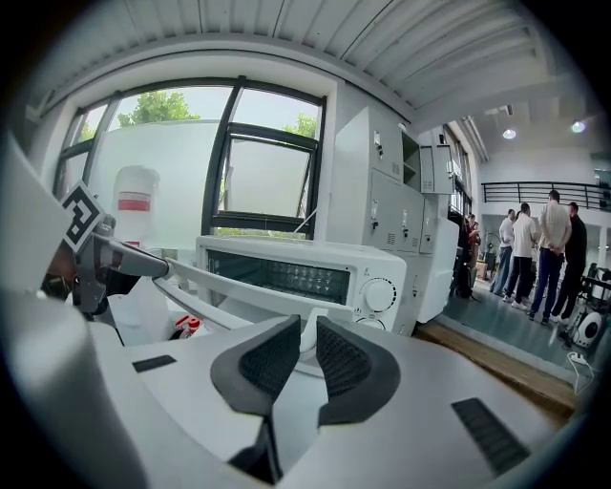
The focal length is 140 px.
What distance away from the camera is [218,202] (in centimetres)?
105.7

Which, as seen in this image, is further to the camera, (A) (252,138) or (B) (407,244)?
(A) (252,138)

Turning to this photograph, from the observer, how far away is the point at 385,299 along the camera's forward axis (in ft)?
0.59

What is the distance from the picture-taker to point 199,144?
3.053 ft

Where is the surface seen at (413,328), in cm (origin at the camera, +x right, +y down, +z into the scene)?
(103.2, 80.5, 111.5)

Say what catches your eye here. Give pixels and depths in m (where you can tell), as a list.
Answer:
- dial (379, 295): 0.182 m
- handle (192, 278)

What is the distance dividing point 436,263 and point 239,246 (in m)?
1.50

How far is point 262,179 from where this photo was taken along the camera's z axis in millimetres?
1290

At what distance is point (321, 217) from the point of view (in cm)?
121.2

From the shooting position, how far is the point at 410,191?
2.740 feet

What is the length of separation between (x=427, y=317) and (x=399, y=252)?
0.92 m

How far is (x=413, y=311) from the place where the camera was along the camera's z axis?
1052 mm

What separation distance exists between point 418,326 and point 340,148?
5.950 feet

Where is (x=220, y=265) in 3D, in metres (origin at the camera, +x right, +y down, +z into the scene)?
(-0.227, 0.051, 0.335)

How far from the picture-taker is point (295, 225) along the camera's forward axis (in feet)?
4.29

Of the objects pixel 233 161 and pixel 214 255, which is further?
pixel 233 161

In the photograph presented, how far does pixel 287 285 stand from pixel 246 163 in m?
1.26

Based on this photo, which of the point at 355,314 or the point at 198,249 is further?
the point at 198,249
